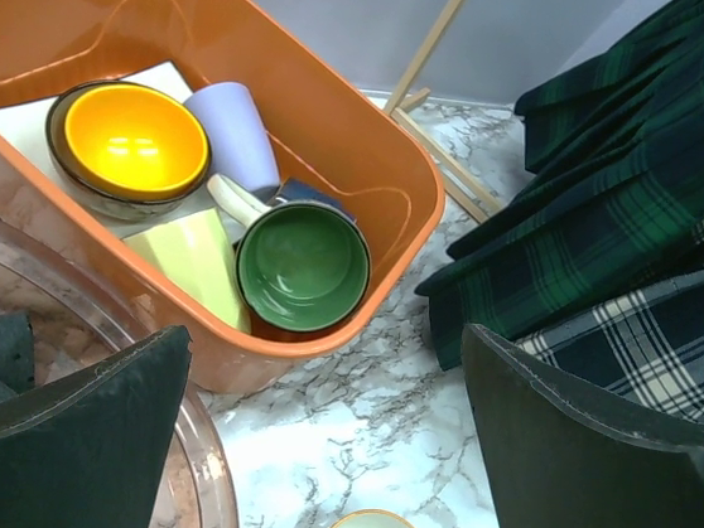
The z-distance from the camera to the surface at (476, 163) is 79.9cm.
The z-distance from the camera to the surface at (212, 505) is 29.3cm.
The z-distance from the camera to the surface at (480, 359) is 13.2cm.
